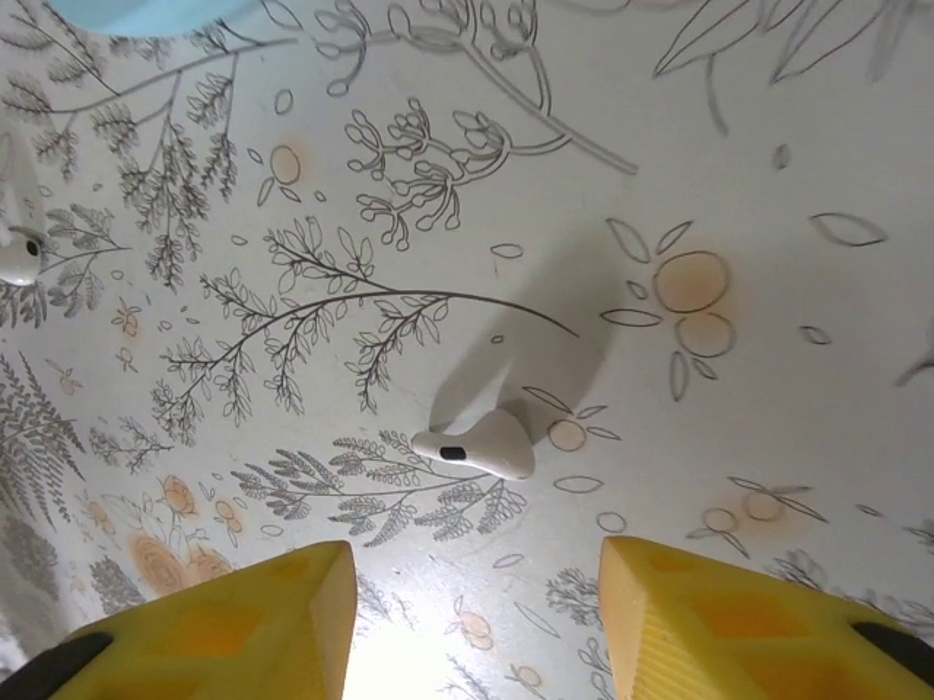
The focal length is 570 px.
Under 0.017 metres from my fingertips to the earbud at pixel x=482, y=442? nope
